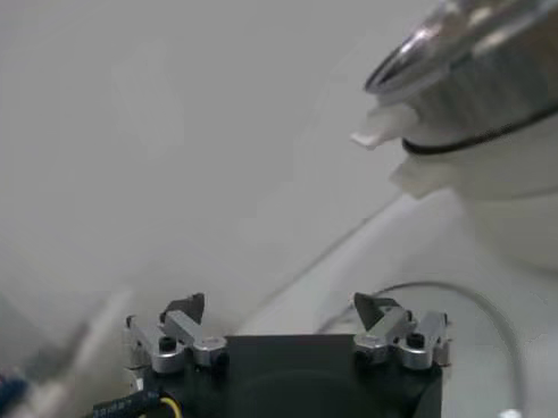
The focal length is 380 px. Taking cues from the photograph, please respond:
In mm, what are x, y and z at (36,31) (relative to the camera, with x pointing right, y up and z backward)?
(-411, 301, -611)

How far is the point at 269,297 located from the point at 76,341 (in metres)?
0.376

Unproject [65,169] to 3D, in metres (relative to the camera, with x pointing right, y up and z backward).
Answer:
(-0.397, 0.073, -0.671)

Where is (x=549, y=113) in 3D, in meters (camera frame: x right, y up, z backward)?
(0.164, 0.058, -0.237)

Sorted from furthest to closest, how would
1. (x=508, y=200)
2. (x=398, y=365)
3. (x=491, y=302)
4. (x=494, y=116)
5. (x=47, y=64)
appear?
1. (x=47, y=64)
2. (x=491, y=302)
3. (x=508, y=200)
4. (x=494, y=116)
5. (x=398, y=365)

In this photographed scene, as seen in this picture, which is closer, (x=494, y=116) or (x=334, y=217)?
(x=494, y=116)

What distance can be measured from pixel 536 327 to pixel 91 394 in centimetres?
84.7

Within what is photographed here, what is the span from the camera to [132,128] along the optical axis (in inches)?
25.75

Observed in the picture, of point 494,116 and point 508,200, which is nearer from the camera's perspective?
point 494,116

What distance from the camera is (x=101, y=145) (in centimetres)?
66.1

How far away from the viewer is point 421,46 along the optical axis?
430mm

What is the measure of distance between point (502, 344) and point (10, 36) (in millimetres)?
814

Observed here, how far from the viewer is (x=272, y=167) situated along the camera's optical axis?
0.675 metres

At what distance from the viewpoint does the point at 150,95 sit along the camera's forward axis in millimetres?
641

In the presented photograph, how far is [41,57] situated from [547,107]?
0.718m

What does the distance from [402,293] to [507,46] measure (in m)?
0.302

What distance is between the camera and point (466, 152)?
286 millimetres

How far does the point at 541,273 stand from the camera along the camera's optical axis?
0.342 meters

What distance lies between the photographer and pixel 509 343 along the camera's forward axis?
0.309 m

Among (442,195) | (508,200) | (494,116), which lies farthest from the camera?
(442,195)

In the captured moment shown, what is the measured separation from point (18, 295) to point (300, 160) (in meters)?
0.634

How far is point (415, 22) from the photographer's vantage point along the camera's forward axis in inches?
24.31

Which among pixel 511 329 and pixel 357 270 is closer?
pixel 511 329
